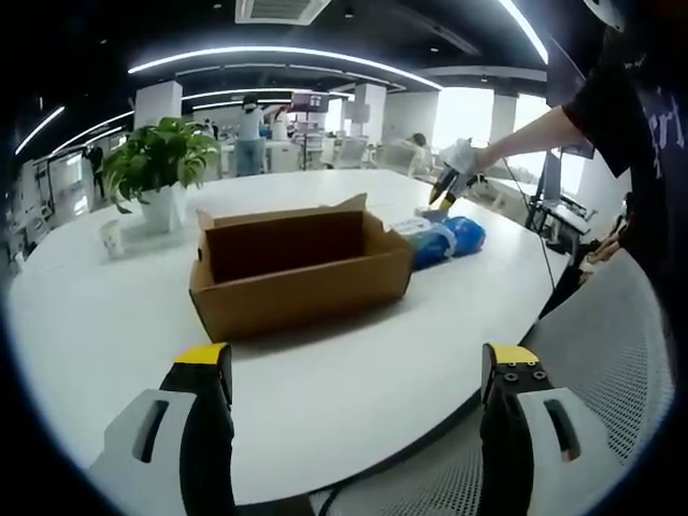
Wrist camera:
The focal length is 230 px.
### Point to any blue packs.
(444, 237)

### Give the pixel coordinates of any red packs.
I can't find the red packs in this picture.

